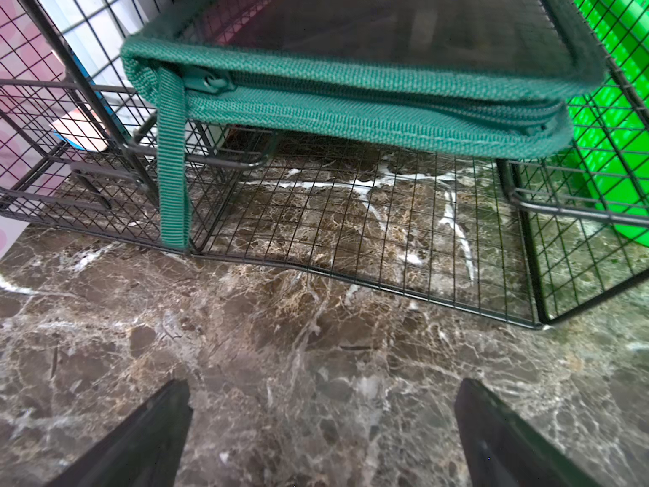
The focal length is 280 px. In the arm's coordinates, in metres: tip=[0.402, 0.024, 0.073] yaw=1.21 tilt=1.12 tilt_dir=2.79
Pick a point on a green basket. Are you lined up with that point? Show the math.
Green basket: pixel (640, 18)
Going straight down, the gripper lands at: (321, 418)
Error right in the image ≈ 0.207 m
Error up in the image ≈ 0.197 m
Image right, in the arm's axes = (cos(yaw), sin(yaw)) = (cos(1.21), sin(1.21)) = (0.353, 0.936)
Image up, in the arm's axes = (-sin(yaw), cos(yaw)) = (-0.936, 0.353)
Move = error right × image right + error up × image up = 0.207 × (0.353, 0.936) + 0.197 × (-0.936, 0.353) = (-0.111, 0.263) m
Goal = tip + move = (0.402, 0.024) + (-0.111, 0.263) = (0.291, 0.287) m
Length of the move = √((-0.111)² + 0.263²) = 0.285 m
Lined up (within 0.02 m)? 0.285 ≥ 0.02, so no
